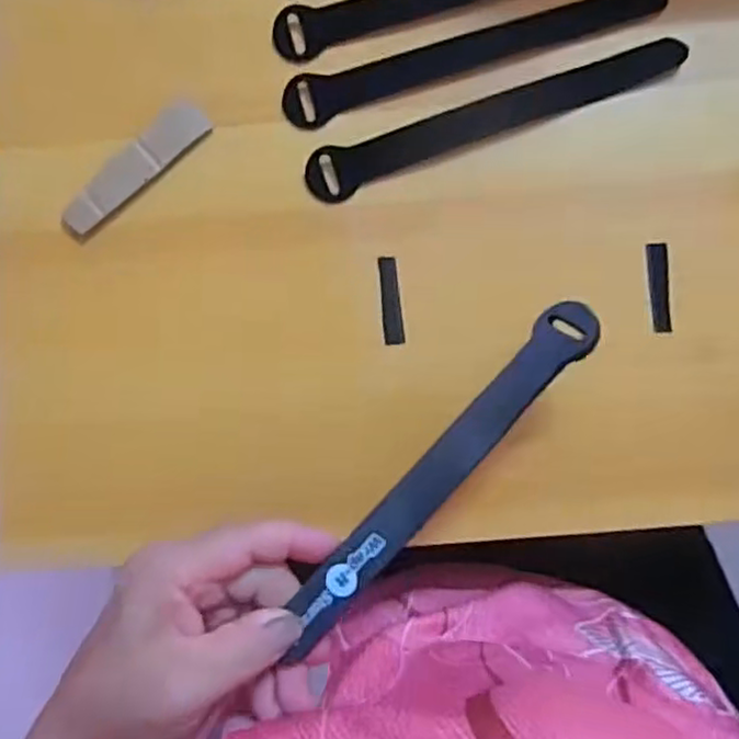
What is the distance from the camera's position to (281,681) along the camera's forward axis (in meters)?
0.314

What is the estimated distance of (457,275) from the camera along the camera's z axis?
0.557 meters

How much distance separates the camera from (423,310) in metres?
0.567

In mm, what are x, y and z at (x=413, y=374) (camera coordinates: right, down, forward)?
(35, 4, 576)

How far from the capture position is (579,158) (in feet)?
1.706

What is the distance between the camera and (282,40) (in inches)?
14.93

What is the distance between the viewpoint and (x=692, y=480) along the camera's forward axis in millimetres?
519

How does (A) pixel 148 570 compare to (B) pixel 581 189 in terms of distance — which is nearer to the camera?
(A) pixel 148 570

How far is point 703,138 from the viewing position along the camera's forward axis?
19.17 inches

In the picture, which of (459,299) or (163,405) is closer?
(163,405)

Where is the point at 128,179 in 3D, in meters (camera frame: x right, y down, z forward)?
(-0.121, -0.096, 0.373)

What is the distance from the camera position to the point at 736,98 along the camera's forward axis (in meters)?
0.471

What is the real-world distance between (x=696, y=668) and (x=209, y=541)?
271 millimetres

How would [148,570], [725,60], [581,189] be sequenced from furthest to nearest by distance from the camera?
[581,189] → [725,60] → [148,570]

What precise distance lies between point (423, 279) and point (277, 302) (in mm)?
112

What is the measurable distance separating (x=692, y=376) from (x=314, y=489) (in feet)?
0.940

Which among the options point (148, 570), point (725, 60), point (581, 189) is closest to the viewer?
point (148, 570)

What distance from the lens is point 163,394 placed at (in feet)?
1.607

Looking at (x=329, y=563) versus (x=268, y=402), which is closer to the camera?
(x=329, y=563)

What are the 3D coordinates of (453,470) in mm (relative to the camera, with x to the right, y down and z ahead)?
(37, 44, 324)

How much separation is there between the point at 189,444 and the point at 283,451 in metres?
0.075

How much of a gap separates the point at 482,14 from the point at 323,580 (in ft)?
0.976

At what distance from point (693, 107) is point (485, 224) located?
154mm
